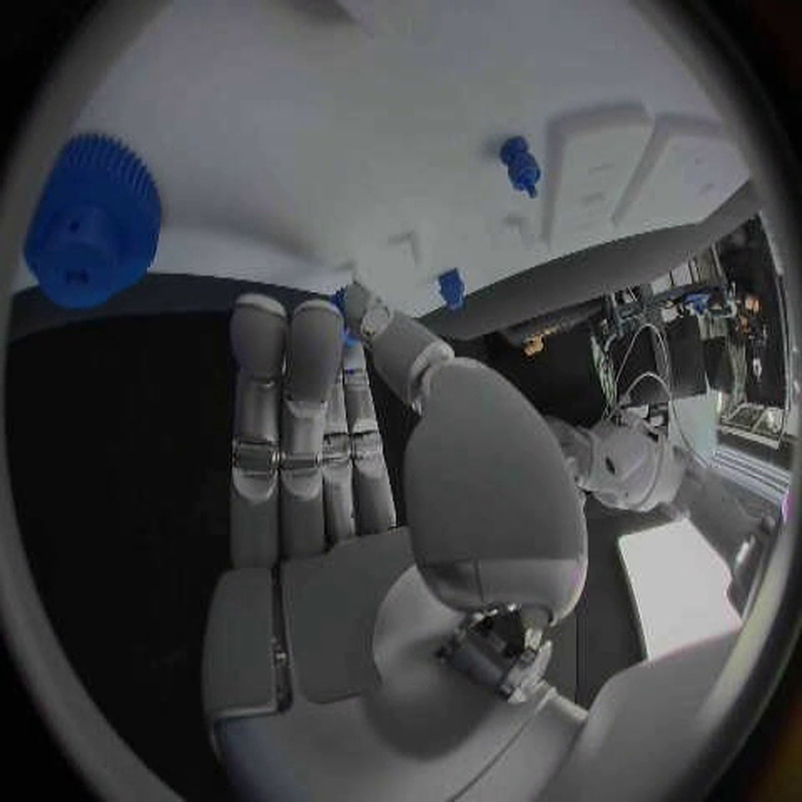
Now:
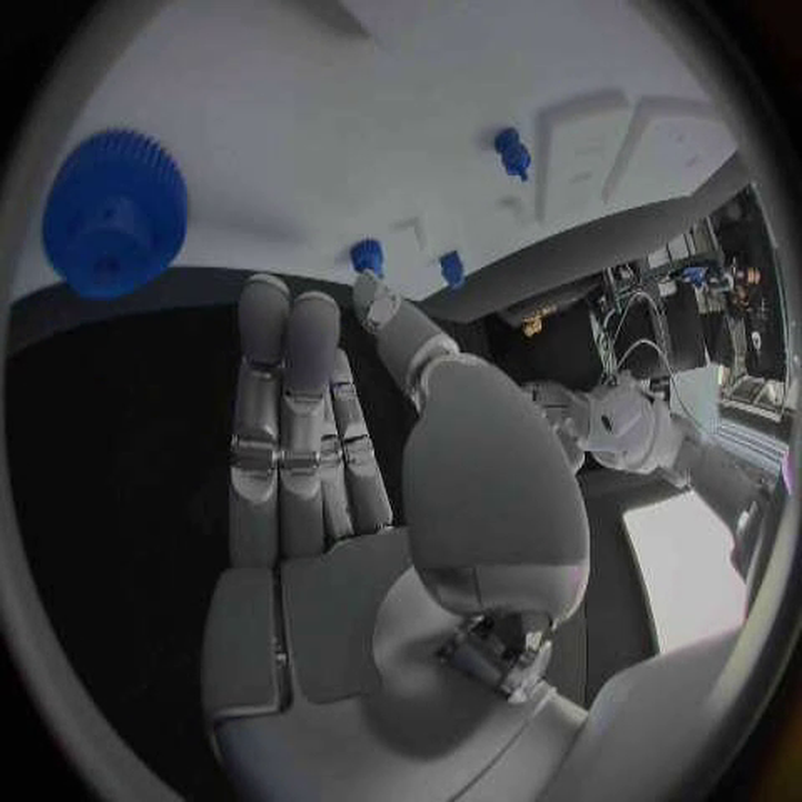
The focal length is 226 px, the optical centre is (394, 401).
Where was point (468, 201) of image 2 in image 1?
[469, 217]
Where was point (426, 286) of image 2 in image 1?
[423, 304]
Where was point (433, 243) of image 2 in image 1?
[430, 260]
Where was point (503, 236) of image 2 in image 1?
[507, 257]
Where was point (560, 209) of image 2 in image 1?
[568, 231]
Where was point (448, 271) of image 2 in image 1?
[446, 290]
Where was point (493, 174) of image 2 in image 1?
[498, 188]
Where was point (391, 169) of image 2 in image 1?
[381, 177]
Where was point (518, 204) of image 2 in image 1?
[524, 223]
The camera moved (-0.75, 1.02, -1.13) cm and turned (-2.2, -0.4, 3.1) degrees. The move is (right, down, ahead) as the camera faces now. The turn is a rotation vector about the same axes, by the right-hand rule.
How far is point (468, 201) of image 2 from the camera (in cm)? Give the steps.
In image 1: (469, 217)
Lens distortion: too large to triangulate
Depth ≈ 11.9 cm
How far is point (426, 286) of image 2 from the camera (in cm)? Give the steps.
In image 1: (423, 304)
Lens distortion: too large to triangulate
Depth ≈ 25.4 cm
